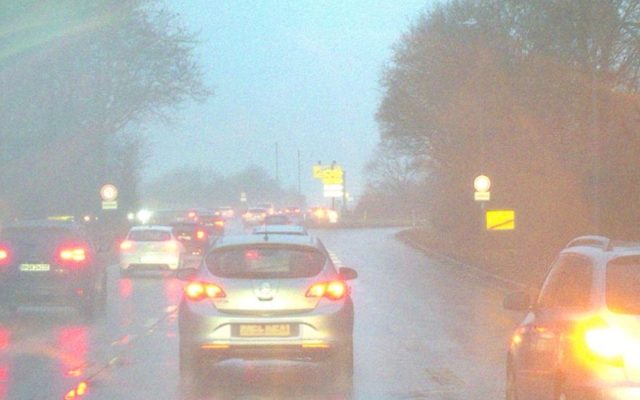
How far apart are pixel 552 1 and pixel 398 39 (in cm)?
148

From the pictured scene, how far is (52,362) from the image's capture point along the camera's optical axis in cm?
2159

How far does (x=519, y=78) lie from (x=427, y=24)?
989 millimetres

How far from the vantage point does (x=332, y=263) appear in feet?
71.7

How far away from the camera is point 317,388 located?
72.9 ft

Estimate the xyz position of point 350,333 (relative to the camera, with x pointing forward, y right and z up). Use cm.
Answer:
(2258, 30, -128)

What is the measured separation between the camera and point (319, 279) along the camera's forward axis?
71.8ft

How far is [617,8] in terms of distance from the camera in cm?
2173

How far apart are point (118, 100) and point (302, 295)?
2.62 m

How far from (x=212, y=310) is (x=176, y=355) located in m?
1.05

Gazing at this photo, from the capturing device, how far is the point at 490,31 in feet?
71.1

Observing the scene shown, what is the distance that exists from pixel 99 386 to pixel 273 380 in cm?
177

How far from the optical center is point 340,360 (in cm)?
2256

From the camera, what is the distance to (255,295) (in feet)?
73.4

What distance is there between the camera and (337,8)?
70.9ft

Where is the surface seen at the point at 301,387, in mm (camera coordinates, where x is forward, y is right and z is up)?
(22047, -171, -1759)

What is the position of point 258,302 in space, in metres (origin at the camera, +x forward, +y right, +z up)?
(22.60, -0.60, -0.98)

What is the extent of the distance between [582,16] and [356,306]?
3439mm
